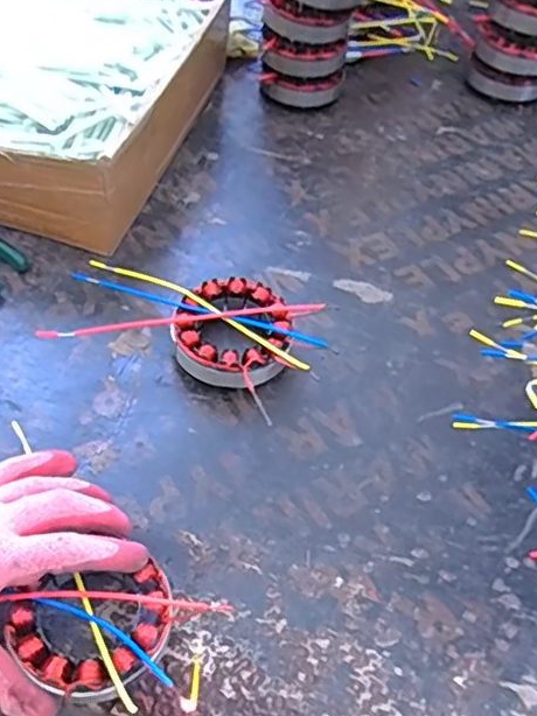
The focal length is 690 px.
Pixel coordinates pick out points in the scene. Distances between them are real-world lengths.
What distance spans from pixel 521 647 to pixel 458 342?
0.757ft

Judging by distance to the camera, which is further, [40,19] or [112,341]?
[40,19]

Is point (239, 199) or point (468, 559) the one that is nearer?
point (468, 559)

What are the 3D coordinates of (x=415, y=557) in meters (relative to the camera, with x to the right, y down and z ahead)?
(0.089, 0.123, 0.422)

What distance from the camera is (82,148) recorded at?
0.542 meters

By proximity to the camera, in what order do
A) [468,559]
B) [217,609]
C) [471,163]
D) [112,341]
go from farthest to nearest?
[471,163], [112,341], [468,559], [217,609]

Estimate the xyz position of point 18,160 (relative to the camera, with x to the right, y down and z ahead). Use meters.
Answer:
(-0.184, -0.144, 0.502)

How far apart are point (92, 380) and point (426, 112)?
0.476 meters

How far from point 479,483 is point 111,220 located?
34.1 centimetres

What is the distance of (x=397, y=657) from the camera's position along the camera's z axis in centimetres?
38.2

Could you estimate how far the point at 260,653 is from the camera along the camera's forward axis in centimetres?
37.4

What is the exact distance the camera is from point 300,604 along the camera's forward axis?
395mm

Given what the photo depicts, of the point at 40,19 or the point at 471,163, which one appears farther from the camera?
the point at 471,163

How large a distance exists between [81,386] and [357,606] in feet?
0.781

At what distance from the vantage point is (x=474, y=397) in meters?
0.512

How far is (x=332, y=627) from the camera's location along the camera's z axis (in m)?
0.388

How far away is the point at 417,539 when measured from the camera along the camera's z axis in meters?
0.430

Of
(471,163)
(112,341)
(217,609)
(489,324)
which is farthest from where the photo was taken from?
(471,163)

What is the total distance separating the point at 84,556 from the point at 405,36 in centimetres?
64.6

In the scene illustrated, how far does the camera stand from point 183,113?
0.637 m

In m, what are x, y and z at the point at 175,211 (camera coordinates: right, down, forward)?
(-0.083, -0.128, 0.610)

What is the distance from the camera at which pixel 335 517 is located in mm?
434

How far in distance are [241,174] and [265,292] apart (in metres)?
0.184
